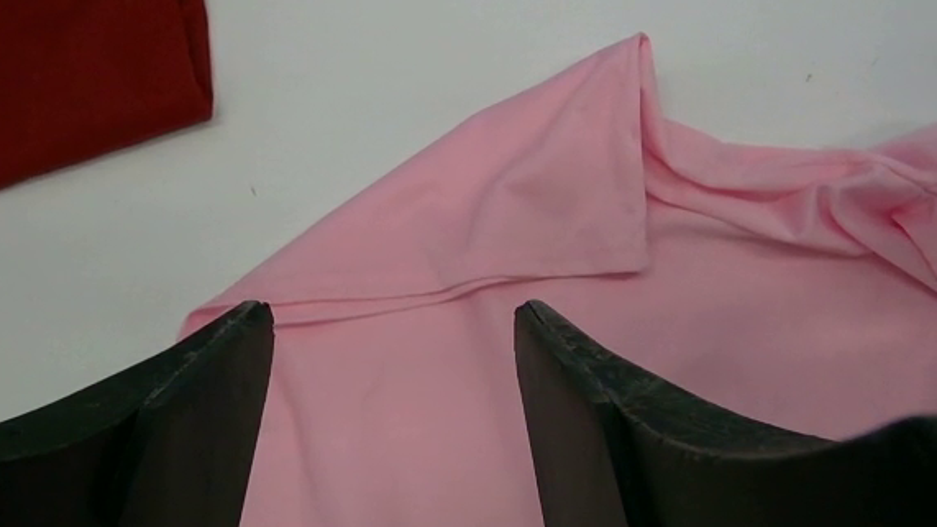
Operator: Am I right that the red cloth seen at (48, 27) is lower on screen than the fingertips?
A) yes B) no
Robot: B)
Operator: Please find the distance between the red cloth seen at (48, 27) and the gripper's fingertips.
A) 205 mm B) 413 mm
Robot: B)
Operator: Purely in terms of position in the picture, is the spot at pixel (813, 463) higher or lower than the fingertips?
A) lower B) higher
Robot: A)
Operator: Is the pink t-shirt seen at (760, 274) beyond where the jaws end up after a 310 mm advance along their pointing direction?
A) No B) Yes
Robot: A)
